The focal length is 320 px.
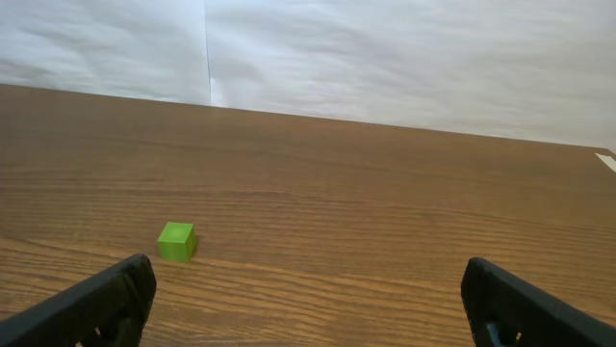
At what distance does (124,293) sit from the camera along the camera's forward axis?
0.271ft

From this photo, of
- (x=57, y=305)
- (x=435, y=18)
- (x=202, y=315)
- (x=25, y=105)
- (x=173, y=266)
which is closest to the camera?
(x=57, y=305)

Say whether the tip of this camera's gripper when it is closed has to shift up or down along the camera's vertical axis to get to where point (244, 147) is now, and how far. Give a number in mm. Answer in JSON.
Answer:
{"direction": "up", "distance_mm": 77}

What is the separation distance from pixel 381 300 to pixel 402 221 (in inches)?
4.92

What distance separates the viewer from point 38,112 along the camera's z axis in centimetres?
54.9

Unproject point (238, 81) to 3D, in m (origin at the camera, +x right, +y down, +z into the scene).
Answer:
(-0.131, -0.183, 0.606)

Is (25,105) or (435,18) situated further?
(25,105)

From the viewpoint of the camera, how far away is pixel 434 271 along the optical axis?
32.5 centimetres

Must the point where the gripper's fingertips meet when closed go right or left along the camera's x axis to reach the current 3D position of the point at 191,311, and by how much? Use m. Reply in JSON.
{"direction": "left", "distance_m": 0.097}

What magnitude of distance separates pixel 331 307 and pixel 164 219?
0.210 m

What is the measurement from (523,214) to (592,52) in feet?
1.113

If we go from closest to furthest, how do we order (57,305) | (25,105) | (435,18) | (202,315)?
(57,305) → (202,315) → (435,18) → (25,105)

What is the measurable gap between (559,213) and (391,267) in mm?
286

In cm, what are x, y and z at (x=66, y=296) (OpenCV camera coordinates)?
(-5.5, 2.7, 7.2)

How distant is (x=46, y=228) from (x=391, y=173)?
435 mm

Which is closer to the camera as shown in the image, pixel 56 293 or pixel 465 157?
pixel 56 293

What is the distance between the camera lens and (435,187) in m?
0.460

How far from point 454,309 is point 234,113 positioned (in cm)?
49.6

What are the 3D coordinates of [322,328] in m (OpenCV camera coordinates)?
(0.014, 0.126, 0.262)

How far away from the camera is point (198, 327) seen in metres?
0.253

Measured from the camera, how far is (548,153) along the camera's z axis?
58.7cm

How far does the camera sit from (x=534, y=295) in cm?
7.3

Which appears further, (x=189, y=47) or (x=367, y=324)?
(x=189, y=47)

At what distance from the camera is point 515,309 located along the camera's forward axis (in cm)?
7.4

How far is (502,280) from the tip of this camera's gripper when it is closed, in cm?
5.4

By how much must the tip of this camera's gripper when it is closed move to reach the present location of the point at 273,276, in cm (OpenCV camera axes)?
(-3.2, 6.5, 20.3)

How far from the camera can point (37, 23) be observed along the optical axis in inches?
22.57
